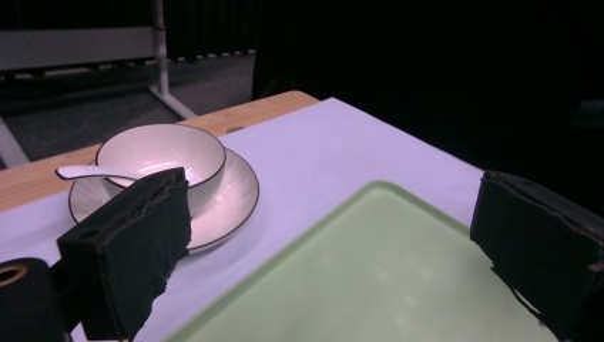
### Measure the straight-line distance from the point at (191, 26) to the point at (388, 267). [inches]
Close to 92.8 in.

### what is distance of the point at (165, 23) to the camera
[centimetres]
The depth is 205.1 cm.

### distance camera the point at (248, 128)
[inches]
Approximately 19.9 in.

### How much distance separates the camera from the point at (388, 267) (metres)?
That's 0.327 m.

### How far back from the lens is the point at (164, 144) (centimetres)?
Around 33.2 cm.

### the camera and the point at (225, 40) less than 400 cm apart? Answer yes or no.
yes

